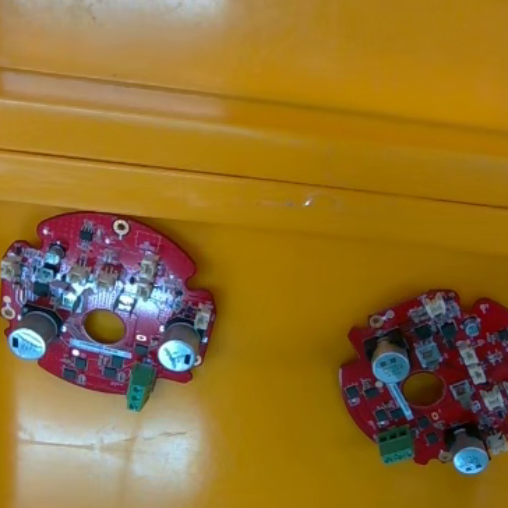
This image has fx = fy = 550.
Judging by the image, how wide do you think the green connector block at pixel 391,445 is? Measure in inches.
0.6 in
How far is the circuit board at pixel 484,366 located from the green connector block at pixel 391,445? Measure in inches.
2.3 in
